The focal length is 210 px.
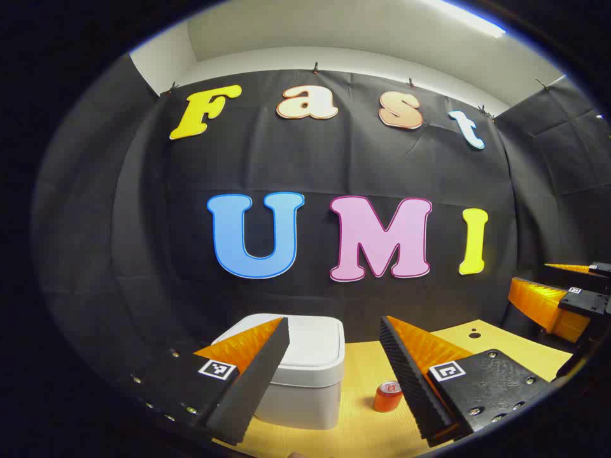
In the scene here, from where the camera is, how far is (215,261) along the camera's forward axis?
0.66 metres

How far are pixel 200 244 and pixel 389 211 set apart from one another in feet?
2.20

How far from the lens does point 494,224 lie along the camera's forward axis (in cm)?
58.0

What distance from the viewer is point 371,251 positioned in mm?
627

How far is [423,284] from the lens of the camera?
0.61 m

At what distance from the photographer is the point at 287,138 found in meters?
0.66

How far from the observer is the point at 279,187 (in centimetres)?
65.4

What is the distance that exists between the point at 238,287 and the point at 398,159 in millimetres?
761

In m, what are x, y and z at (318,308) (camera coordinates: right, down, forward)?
(0.038, 0.310, 0.647)

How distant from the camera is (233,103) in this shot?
26.86 inches

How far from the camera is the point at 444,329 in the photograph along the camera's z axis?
62.2 centimetres

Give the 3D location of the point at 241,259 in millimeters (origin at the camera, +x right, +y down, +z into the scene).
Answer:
(-215, 112, 650)

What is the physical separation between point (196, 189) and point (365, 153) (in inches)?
24.61

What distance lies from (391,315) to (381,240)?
321mm
